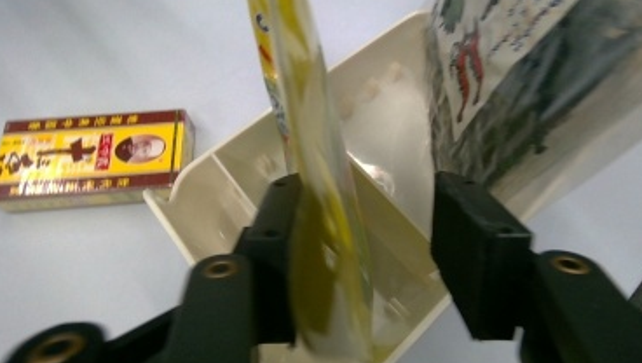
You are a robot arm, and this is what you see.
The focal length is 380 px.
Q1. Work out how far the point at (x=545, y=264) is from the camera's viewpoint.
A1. About 6.6 centimetres.

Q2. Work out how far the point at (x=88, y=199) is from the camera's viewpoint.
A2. About 25.4 centimetres.

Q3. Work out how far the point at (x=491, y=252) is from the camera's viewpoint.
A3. About 6.9 centimetres.

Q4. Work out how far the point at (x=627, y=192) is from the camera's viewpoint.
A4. About 26.5 centimetres.

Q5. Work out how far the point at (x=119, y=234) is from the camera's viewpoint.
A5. About 25.8 centimetres.

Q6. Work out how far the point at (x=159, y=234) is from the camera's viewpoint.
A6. About 25.8 centimetres.

